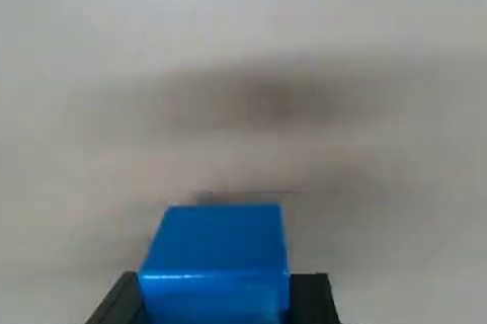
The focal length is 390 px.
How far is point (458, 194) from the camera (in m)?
0.200
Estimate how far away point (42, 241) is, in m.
0.214
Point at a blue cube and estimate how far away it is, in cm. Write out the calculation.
Position in the image: (215, 274)
Edge pixels: (142, 290), (289, 290)
Span in the image = 289 - 142 = 147 px
Real span ≈ 4.6 cm
Distance = focal length × real span / span in the image = 390 × 4.6 / 147 = 12.2 cm
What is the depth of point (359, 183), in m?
0.199
